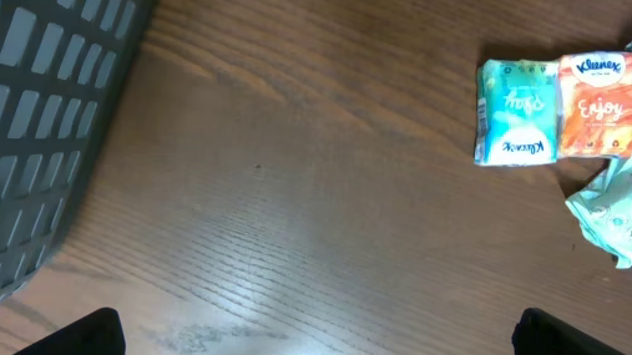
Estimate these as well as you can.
What is the remaining forward travel for the fingers to reach the grey plastic basket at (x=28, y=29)? Roughly is fine.
Answer:
approximately 13 cm
Using the camera on the wrist, should the hand be nudged up or down to point right at the grey plastic basket?
Answer:
up
How would you describe where the orange Kleenex pack is, relative to the fingers, on all three gripper axes? Roughly is fine.
Answer:
20 cm to the right; 2 cm up; 22 cm forward
Please estimate how far the teal wipes packet at (x=620, y=207) lies ahead of the gripper tips along its pointing axis. Roughly is fine.
Answer:
approximately 18 cm
